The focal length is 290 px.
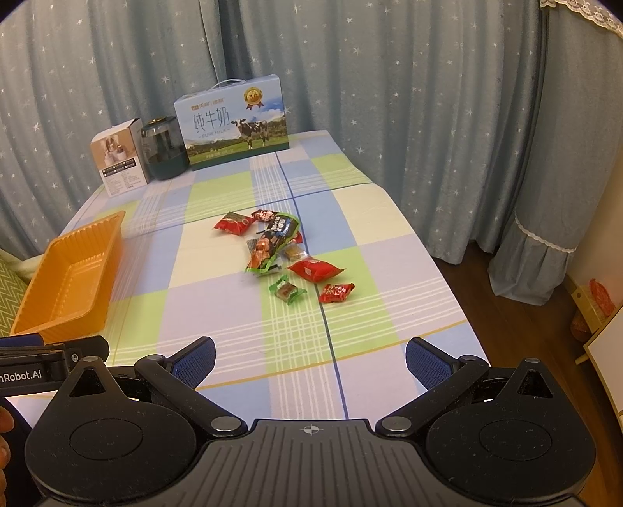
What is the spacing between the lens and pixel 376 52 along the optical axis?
0.735m

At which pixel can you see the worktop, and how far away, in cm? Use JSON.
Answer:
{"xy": [218, 308], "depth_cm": 37.6}

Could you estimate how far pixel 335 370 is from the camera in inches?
11.79

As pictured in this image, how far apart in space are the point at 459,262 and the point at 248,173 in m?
1.193

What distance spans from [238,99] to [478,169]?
0.972 m

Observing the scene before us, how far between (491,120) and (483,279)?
819 millimetres

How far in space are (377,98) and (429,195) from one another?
55.5 centimetres

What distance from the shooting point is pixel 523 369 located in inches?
2.67

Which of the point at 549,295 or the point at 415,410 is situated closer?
the point at 415,410

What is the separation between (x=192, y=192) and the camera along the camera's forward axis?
0.630 metres

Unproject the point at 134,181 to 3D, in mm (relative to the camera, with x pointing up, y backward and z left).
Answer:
(254, -694, 502)

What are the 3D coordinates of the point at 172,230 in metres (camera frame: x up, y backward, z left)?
(0.079, -0.527, 0.272)

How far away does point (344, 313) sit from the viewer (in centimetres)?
35.3

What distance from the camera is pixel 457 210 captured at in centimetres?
121.3

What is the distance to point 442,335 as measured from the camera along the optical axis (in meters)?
0.311

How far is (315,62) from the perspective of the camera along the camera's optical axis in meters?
0.747

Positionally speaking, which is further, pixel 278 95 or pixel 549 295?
pixel 549 295

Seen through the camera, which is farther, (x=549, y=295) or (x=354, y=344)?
(x=549, y=295)
